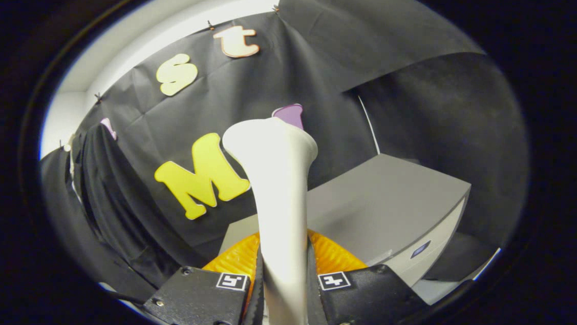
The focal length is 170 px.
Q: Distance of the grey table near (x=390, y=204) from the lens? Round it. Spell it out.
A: twenty-five centimetres
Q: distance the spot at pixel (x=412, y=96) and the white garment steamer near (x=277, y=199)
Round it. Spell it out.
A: fifty-two centimetres
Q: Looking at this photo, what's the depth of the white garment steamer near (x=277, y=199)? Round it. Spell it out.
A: eleven centimetres
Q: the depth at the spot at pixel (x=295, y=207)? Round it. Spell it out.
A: eleven centimetres
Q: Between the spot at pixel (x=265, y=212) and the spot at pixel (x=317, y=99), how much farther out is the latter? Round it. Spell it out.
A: fifty-two centimetres
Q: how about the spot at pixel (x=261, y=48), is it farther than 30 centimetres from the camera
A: yes
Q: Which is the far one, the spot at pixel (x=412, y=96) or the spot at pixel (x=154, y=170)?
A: the spot at pixel (x=154, y=170)
